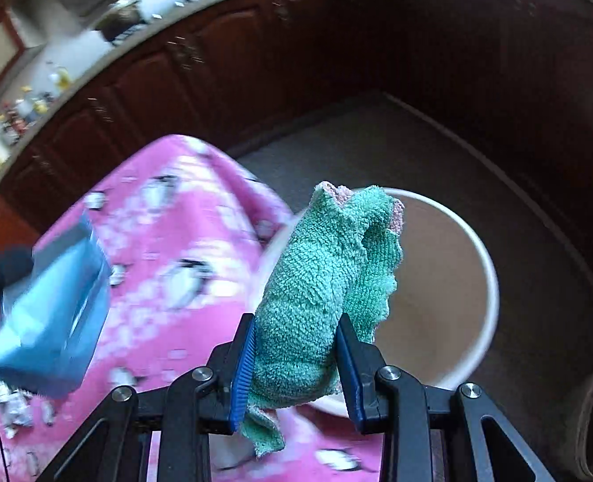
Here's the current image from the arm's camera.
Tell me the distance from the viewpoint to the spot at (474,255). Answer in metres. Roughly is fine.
0.26 metres.
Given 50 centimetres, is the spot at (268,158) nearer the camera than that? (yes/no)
No.
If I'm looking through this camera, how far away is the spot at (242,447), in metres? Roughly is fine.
0.14 metres.
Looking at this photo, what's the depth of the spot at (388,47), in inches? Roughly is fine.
37 inches.
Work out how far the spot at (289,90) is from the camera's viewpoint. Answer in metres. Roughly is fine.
1.14 metres.
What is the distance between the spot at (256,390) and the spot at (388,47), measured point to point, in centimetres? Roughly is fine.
133 centimetres.
